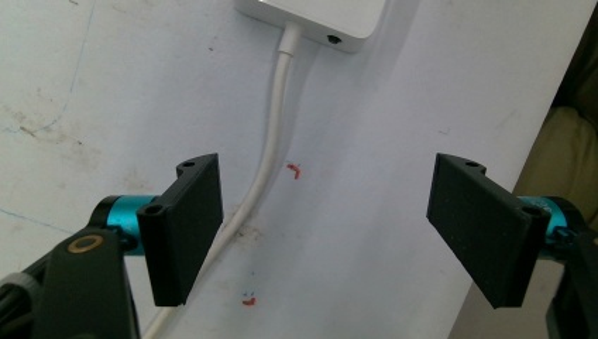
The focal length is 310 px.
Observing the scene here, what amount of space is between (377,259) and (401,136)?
0.086 metres

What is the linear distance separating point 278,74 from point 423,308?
0.190 meters

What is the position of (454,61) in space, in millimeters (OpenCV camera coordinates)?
(101, -70, 198)

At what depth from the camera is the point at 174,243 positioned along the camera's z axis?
2.91 inches

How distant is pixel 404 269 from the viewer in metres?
0.214

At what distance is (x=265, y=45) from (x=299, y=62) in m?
0.024

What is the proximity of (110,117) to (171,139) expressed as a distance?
41mm

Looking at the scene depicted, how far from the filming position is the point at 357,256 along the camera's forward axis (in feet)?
0.697

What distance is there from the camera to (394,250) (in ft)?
0.698

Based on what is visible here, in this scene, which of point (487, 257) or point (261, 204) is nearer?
point (487, 257)

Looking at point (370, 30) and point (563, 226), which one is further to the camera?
point (370, 30)

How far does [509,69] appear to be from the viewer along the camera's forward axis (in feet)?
0.655

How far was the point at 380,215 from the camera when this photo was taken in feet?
0.687

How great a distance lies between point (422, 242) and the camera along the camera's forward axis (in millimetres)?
212

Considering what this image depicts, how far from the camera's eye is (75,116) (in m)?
0.196

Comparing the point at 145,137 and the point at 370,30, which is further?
the point at 145,137

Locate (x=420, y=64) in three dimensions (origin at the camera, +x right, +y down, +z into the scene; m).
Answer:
(0.079, -0.068, 0.198)
